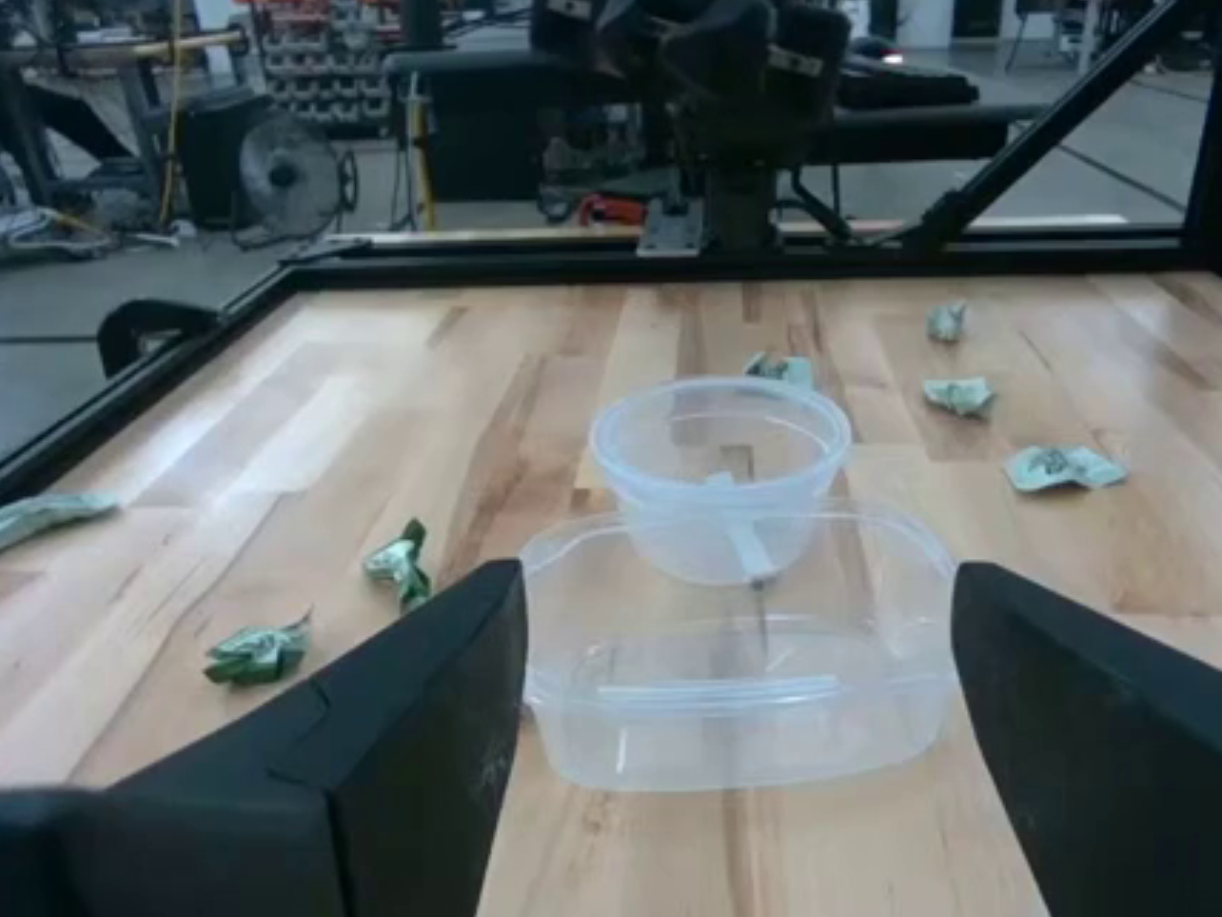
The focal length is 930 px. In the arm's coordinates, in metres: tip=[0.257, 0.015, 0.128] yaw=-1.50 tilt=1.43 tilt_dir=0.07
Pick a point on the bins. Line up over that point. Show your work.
Bins: at (738, 675)
Going straight down, the gripper lands: below the image
Offset right in the image ≈ 0.012 m
Offset up in the image ≈ 0.155 m
Image right, in the arm's axes = (cos(yaw), sin(yaw)) = (cos(-1.50), sin(-1.50)) = (0.071, -0.997)
Image up, in the arm's axes = (-sin(yaw), cos(yaw)) = (0.997, 0.071)
Move = offset right · image right + offset up · image up = 0.012 · (0.071, -0.997) + 0.155 · (0.997, 0.071) = (0.155, -0.001) m
Goal = tip + move = (0.257, 0.015) + (0.155, -0.001) = (0.412, 0.014) m
Distance to move = √(0.155² + (-0.001)²) = 0.155 m
Lined up before the move (within 0.02 m)? 0.155 ≥ 0.02, so no
